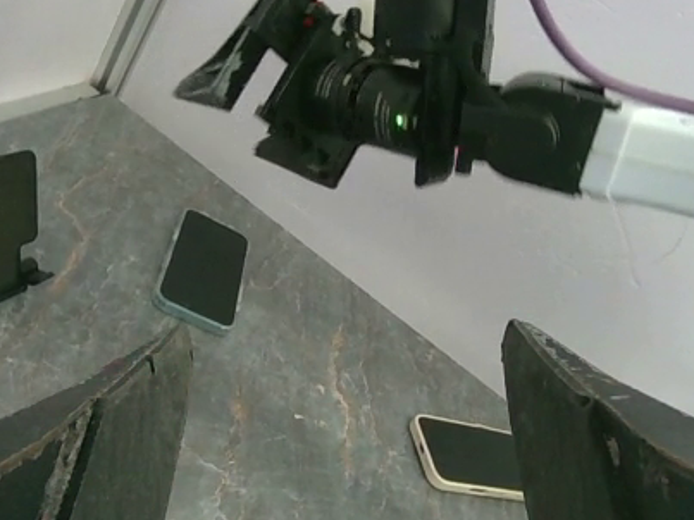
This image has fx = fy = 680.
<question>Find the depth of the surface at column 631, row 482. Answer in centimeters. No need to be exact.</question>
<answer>Approximately 8 centimeters.</answer>
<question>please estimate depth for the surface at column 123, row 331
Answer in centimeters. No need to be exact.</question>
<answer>Approximately 53 centimeters.</answer>
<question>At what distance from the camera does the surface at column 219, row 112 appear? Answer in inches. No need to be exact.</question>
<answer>Approximately 31 inches.</answer>
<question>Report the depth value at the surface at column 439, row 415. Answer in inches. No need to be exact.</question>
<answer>Approximately 27 inches.</answer>
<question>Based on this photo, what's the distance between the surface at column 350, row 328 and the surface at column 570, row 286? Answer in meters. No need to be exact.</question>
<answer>Approximately 0.25 meters.</answer>
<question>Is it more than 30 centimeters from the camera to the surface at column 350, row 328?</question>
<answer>Yes.</answer>
